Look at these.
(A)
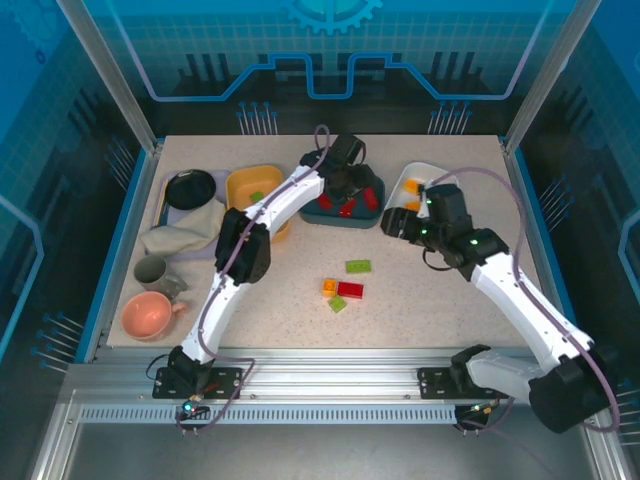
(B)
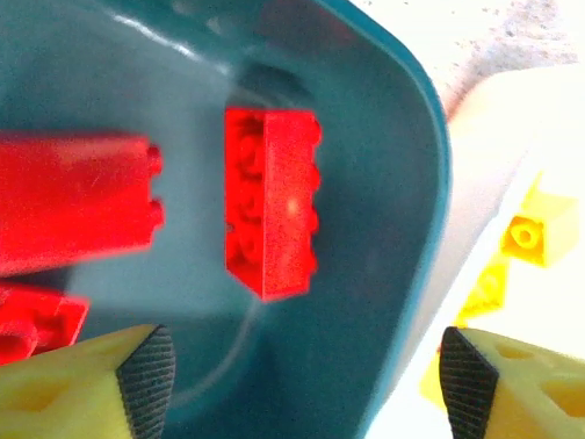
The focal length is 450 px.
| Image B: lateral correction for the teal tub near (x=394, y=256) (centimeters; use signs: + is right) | 2.9 |
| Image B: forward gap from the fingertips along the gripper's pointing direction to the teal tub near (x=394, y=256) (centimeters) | 5.9 |
